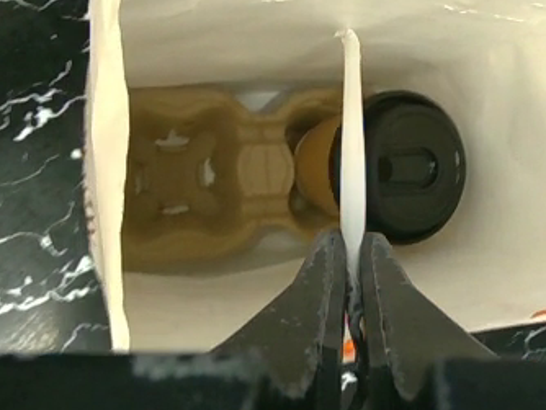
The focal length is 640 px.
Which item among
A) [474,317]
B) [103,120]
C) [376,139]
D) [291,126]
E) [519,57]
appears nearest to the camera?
[103,120]

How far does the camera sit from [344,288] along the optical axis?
11.1cm

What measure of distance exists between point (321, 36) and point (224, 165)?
0.483 ft

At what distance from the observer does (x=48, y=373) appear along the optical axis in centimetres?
3.6

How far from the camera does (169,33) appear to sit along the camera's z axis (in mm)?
259

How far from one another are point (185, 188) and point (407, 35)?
19.9cm

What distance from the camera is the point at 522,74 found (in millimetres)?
305

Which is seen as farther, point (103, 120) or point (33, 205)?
point (33, 205)

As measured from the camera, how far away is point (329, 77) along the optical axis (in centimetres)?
39.8

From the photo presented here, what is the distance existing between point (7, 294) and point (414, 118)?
0.269 m

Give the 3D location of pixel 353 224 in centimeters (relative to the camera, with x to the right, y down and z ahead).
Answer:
(1.8, 0.4, 14.2)

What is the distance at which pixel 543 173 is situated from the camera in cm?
30.4

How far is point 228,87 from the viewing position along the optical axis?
415mm

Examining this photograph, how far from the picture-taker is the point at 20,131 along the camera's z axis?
41.9 centimetres

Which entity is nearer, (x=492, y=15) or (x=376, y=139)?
(x=492, y=15)

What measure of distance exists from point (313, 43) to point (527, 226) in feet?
0.473

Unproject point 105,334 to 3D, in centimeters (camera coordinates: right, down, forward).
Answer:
(-10.5, 8.2, 43.3)

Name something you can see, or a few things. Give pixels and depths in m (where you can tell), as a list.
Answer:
- brown moulded-pulp carrier (198, 162): 0.440 m
- takeout coffee (411, 167): 0.351 m
- thin white stick (350, 121)
